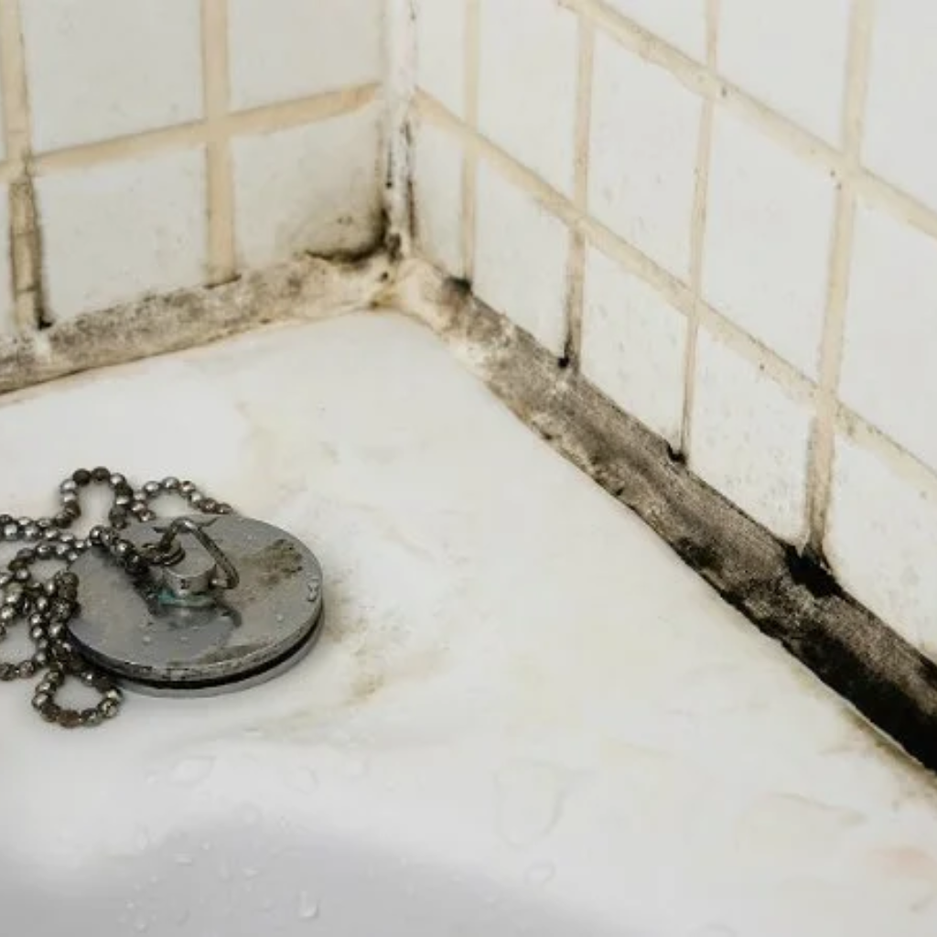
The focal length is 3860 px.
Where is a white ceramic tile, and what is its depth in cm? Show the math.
Location: (769, 241)
Edges: (744, 124), (804, 372)
Span in pixels = √((804 − 744)² + (372 − 124)²) = 255 px
True span ≈ 5.2 cm
Depth = focal length × true span / span in pixels = 3860 × 5.2 / 255 = 78.7 cm
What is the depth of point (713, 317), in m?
0.82
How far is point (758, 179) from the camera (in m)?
0.79
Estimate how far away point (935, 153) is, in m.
0.74
